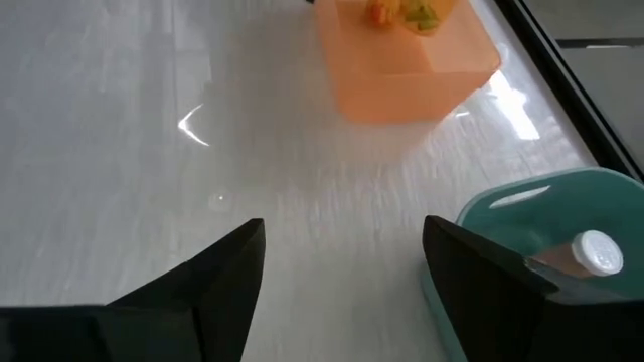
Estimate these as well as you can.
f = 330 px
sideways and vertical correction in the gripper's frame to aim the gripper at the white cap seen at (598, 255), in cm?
15.0 cm to the right, 5.1 cm down

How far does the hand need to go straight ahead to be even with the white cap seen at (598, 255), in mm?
64 mm

